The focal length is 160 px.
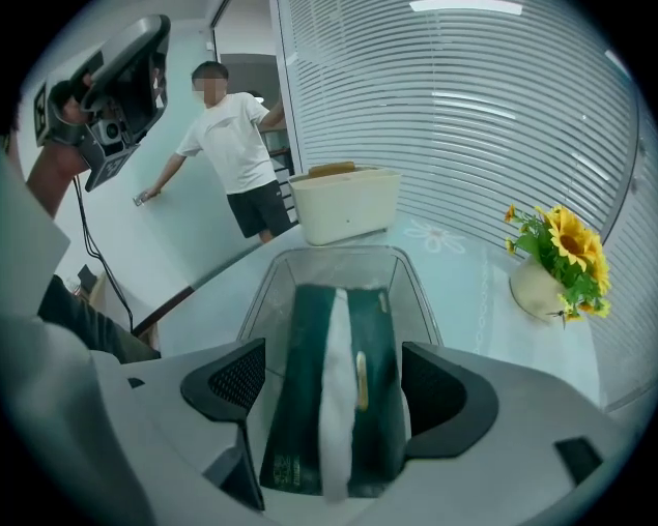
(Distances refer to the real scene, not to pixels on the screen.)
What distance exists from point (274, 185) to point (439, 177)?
40.85 inches

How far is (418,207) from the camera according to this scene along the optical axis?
470mm

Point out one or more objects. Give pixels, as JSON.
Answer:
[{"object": "table", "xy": [469, 273]}, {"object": "green packet", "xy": [361, 341]}, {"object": "clear container", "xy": [415, 281]}]

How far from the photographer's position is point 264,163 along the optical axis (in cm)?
92.5

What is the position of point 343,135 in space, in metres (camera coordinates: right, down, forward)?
(0.053, -0.471, 0.480)

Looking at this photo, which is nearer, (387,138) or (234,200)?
(387,138)

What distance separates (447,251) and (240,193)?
1.26 meters

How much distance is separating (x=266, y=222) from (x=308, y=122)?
806mm

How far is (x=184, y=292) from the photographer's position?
1.48m

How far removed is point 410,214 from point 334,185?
35.9 cm

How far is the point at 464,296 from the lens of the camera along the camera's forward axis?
9.17 inches

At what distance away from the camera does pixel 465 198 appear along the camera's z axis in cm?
34.6

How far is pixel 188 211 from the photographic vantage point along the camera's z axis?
122.3 centimetres

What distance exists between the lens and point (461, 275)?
27.3 cm

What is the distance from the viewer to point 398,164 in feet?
1.41

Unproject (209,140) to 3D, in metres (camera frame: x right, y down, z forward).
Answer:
(-0.778, -0.803, 0.714)

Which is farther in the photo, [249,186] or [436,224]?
[249,186]

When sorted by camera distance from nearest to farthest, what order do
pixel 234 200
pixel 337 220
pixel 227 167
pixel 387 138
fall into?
pixel 337 220 < pixel 387 138 < pixel 227 167 < pixel 234 200
